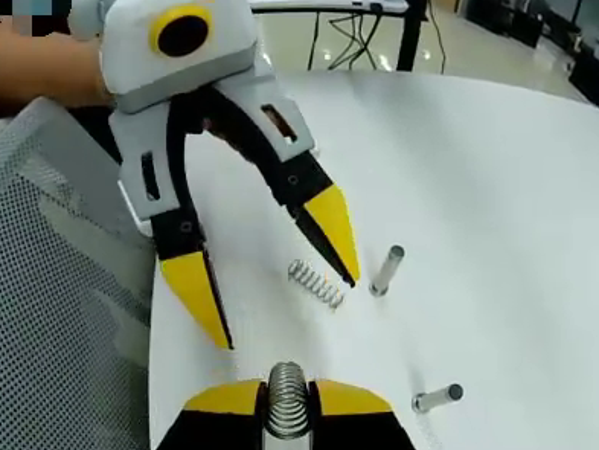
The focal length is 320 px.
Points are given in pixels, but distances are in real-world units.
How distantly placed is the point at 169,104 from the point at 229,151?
0.763ft

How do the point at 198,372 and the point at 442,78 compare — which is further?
the point at 442,78

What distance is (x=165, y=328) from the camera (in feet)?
0.791

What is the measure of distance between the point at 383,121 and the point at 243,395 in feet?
1.347

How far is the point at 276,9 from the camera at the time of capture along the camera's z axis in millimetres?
367

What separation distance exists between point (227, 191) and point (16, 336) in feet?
0.814

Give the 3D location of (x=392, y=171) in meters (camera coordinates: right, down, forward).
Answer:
(0.108, -0.062, 0.362)

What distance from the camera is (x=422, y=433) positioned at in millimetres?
193

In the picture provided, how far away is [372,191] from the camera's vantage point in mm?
340

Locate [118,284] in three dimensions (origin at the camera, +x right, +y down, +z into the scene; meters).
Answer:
(-0.168, 0.054, 0.263)

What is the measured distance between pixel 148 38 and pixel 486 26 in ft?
17.554

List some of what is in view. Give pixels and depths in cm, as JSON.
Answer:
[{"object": "spring", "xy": [287, 401], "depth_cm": 10.6}]

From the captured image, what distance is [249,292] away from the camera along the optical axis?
0.869ft

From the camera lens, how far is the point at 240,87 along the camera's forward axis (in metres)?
0.154

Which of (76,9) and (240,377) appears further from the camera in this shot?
(240,377)

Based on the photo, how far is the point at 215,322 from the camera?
0.458 ft

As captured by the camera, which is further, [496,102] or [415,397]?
[496,102]

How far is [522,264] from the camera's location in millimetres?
287
